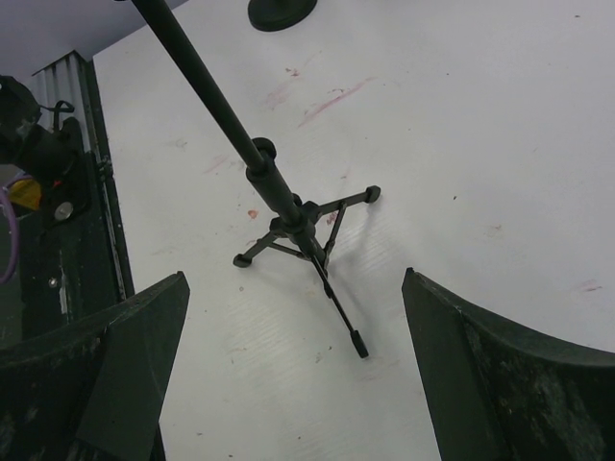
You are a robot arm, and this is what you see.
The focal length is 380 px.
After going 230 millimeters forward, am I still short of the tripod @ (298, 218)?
No.

